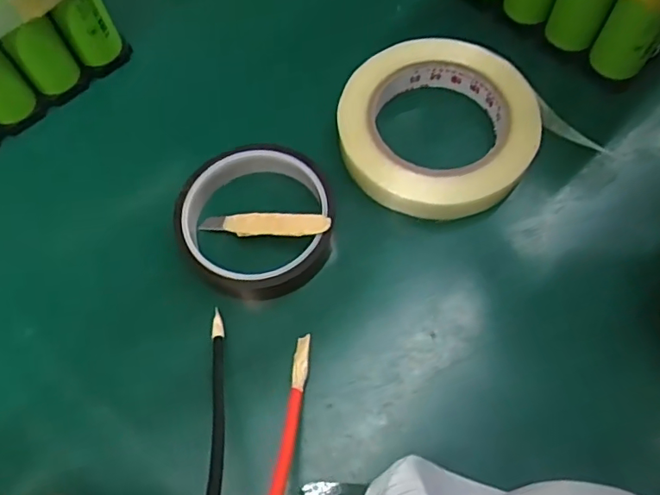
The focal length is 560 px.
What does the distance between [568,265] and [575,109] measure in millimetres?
109

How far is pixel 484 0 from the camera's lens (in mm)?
400

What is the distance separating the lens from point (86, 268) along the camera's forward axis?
0.340 meters

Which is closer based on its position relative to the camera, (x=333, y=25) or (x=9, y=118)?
(x=9, y=118)

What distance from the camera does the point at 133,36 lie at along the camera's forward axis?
428 mm

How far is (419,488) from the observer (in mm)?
220

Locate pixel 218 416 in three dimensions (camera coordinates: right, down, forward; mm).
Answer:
(-52, 78, 259)

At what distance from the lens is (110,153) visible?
385mm

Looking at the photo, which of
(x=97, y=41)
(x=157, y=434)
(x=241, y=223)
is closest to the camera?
(x=157, y=434)

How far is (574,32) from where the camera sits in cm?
36.2

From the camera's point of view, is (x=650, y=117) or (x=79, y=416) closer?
(x=79, y=416)

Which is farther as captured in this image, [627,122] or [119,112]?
[119,112]

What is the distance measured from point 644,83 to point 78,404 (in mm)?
392

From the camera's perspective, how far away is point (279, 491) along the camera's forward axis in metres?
0.237

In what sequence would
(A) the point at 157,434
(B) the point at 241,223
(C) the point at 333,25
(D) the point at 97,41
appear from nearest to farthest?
(A) the point at 157,434 → (B) the point at 241,223 → (D) the point at 97,41 → (C) the point at 333,25

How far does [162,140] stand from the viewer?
39.3 centimetres

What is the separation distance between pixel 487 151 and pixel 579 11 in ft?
0.363

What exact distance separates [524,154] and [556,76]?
0.093 meters

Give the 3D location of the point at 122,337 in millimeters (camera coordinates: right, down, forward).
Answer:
(-117, 51, 317)

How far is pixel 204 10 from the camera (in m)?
0.445

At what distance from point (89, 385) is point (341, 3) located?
32.0 centimetres

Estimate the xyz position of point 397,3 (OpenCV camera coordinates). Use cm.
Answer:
(4.8, -17.6, 40.6)

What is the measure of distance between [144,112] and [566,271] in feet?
0.978
